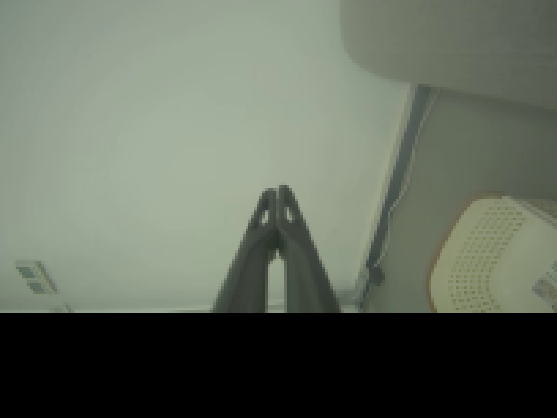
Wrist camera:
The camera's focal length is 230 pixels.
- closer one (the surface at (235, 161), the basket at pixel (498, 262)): The basket at pixel (498, 262)
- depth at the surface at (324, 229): 85cm
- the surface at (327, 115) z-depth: 67cm
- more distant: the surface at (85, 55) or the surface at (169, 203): The surface at (169, 203)
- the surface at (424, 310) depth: 66cm
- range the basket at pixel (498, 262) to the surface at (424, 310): 34cm
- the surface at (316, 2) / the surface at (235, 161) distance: 45cm
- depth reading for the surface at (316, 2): 56cm
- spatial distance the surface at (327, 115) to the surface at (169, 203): 55cm
